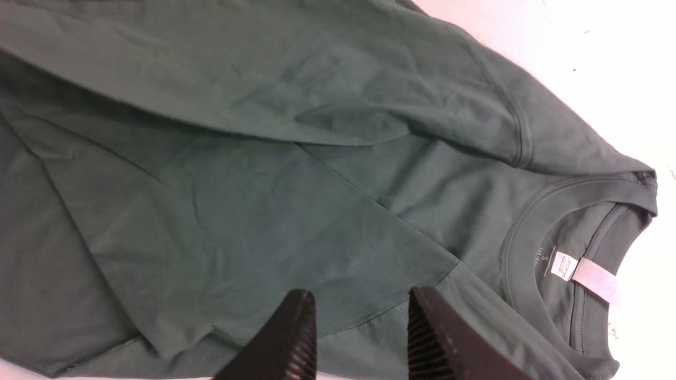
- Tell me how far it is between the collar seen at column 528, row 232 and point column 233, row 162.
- Around 26.2 cm
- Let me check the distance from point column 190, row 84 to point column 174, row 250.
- Around 15.8 cm
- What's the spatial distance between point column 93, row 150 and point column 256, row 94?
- Around 15.0 cm
